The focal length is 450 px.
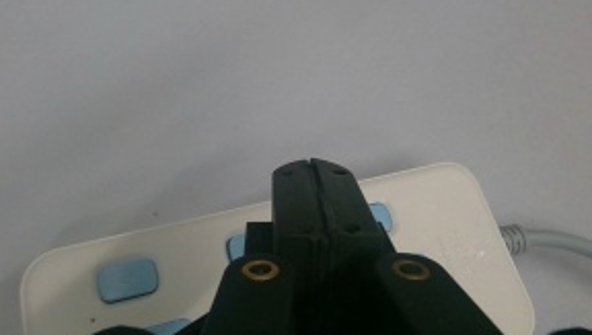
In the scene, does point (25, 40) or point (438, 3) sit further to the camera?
point (438, 3)

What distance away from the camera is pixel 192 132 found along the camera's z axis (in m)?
0.196

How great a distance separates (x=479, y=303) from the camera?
0.164 m

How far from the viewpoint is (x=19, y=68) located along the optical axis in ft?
0.625

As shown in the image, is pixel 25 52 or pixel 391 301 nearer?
pixel 391 301

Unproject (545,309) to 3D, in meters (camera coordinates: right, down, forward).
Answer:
(0.108, 0.062, 0.200)

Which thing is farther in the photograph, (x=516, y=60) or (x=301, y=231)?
(x=516, y=60)

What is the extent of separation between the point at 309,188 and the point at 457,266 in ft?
0.330

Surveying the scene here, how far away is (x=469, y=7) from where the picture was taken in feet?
0.838

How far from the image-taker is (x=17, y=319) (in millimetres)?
157

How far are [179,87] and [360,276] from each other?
0.154 m

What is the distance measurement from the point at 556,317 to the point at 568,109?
4.29 inches

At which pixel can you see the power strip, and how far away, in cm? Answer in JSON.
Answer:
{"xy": [467, 239], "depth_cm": 17.2}

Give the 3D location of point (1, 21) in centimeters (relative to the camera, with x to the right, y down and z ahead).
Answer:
(-13.6, -6.8, 19.6)

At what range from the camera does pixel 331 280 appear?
7.5 cm

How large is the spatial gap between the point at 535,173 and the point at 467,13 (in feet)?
0.314

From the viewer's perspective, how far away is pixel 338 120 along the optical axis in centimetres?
21.3

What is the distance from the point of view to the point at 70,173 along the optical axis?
0.588 ft
